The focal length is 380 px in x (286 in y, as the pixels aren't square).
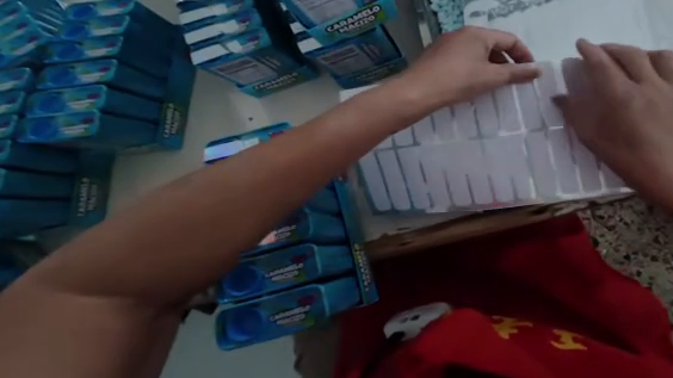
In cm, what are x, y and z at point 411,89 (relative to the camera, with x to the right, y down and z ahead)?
(4.6, -8.5, 24.1)

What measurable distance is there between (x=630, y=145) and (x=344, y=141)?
0.641ft

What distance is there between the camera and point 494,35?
0.843 feet

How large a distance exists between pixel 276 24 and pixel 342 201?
0.820 feet

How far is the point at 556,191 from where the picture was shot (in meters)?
0.31

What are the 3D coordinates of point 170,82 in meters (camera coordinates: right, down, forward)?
(-0.189, -0.174, 0.531)

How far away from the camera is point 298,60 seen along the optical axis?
43.8 cm

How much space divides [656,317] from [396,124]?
1.351ft

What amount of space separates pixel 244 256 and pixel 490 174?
0.712 ft

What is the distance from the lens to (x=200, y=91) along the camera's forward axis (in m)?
0.56

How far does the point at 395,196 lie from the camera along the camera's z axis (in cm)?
37.8

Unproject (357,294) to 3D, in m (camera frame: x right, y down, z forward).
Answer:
(0.023, 0.117, 0.371)

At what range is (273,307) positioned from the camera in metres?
0.34

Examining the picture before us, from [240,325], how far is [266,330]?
0.02 meters

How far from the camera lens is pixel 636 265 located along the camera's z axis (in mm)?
851

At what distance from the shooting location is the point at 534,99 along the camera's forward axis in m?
0.29

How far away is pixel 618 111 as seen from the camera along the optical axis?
211 mm
